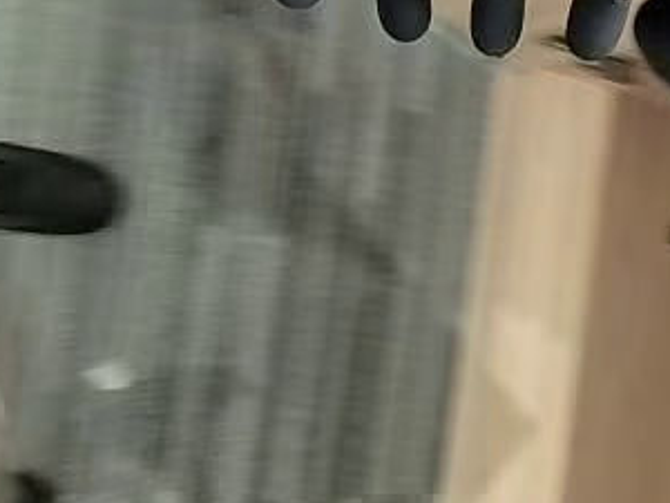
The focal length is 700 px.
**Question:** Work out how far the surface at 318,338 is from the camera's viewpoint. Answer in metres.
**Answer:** It's about 0.667 m away.

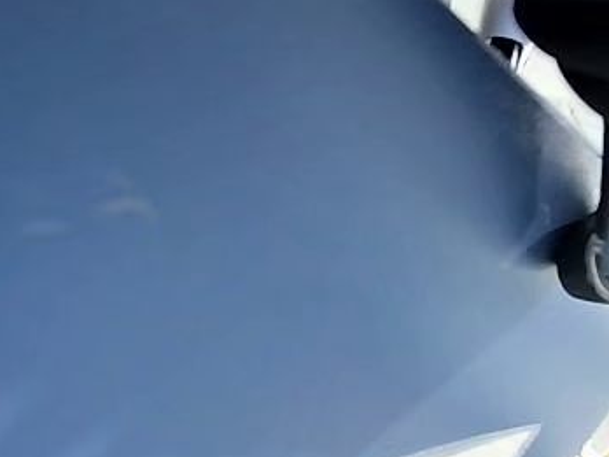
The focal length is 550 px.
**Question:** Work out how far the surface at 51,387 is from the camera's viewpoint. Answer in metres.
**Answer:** It's about 0.073 m away.

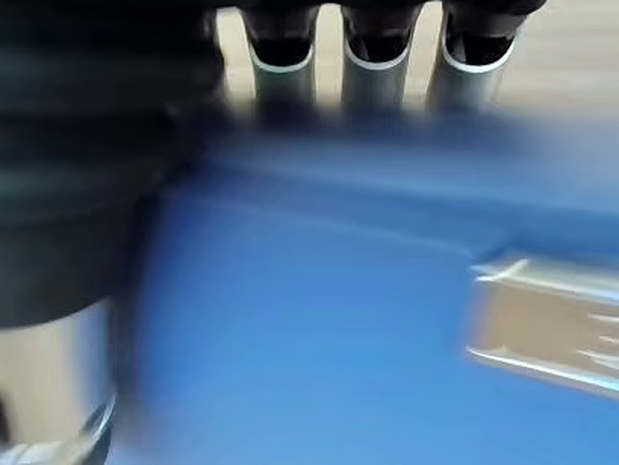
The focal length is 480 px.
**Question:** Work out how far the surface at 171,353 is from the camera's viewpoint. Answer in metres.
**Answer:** It's about 0.109 m away.

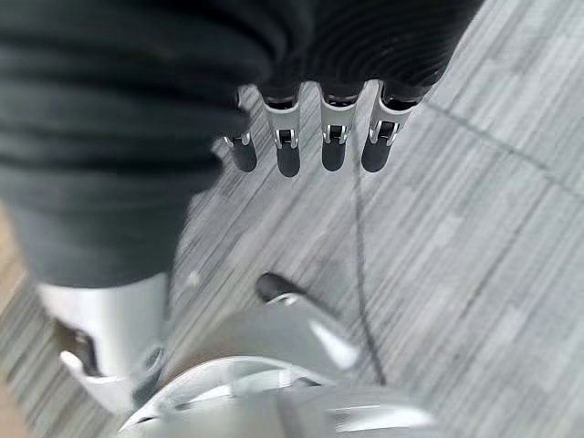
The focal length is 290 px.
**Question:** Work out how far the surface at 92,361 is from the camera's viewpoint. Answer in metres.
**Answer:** It's about 0.105 m away.

